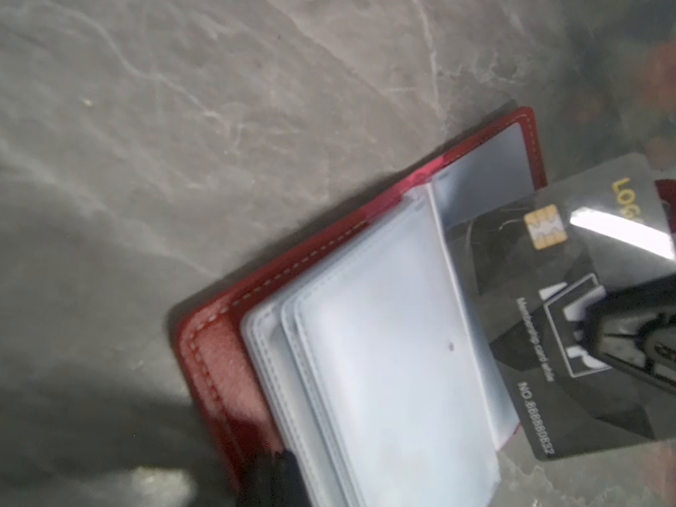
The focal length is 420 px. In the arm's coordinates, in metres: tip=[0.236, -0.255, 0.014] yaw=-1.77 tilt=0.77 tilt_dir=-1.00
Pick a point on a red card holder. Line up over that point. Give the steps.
Red card holder: at (214, 358)
Where the gripper would land: (256, 464)
Error right in the image ≈ -0.013 m
Error up in the image ≈ 0.026 m
Image right, in the arm's axes = (cos(yaw), sin(yaw)) = (cos(-1.77), sin(-1.77)) = (-0.198, -0.980)
Image up, in the arm's axes = (-sin(yaw), cos(yaw)) = (0.980, -0.198)
Move = error right × image right + error up × image up = -0.013 × (-0.198, -0.980) + 0.026 × (0.980, -0.198) = (0.028, 0.008) m
Goal = tip + move = (0.236, -0.255) + (0.028, 0.008) = (0.264, -0.247) m
Distance to move = √(0.028² + 0.008²) = 0.029 m
Lined up before the move (within 0.02 m)? 0.029 ≥ 0.02, so no
